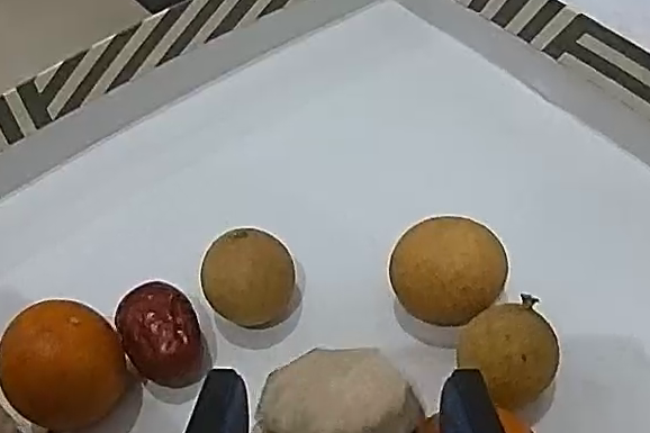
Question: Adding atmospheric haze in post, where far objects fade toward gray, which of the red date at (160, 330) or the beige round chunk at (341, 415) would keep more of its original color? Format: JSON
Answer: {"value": "the beige round chunk"}

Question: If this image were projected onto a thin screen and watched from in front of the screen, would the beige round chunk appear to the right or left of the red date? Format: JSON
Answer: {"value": "right"}

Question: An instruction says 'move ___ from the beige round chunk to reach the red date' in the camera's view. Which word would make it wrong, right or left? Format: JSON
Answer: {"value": "right"}

